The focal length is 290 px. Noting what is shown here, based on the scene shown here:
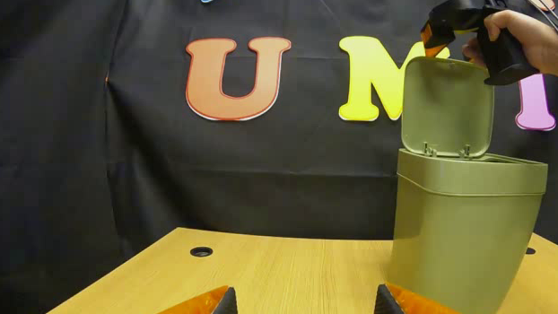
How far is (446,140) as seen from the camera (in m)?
0.469

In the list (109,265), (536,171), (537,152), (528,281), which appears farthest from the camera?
(109,265)

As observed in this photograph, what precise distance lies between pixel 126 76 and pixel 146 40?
15.0 centimetres

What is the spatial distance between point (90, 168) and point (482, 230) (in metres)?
0.950

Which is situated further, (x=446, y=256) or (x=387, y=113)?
(x=387, y=113)

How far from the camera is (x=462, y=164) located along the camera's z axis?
28.5 cm

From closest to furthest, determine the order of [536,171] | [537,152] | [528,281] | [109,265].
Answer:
1. [536,171]
2. [528,281]
3. [537,152]
4. [109,265]

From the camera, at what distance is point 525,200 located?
267 millimetres

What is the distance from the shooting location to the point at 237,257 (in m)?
0.593

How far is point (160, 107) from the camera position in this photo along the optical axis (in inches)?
31.96

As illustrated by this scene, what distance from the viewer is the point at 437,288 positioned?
0.303 m

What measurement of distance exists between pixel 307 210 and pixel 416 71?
0.516 m

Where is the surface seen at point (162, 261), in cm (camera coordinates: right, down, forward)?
(-25.6, 24.7, 54.4)

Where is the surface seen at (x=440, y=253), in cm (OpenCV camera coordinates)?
(20.2, 13.6, 30.0)

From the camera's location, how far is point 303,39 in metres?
0.827

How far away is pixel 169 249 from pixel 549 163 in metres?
1.138

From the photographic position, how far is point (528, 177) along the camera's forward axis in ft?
0.860

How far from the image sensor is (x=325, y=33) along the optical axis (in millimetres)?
826

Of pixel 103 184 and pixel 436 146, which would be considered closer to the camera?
pixel 436 146

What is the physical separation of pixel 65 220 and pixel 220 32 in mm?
795

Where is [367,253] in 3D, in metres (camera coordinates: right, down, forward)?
(0.202, 0.252, 0.605)

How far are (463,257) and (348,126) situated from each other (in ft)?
1.870
